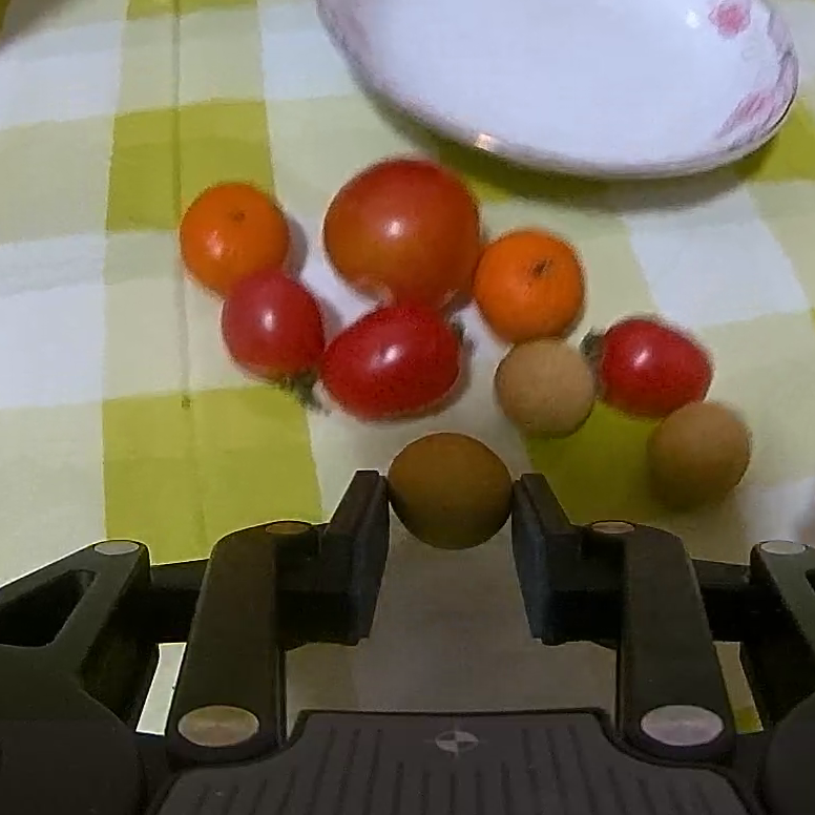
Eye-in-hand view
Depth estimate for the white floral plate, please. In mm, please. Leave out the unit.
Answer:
302
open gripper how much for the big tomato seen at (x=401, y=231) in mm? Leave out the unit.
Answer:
42
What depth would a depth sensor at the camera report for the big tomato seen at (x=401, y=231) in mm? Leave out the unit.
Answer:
199
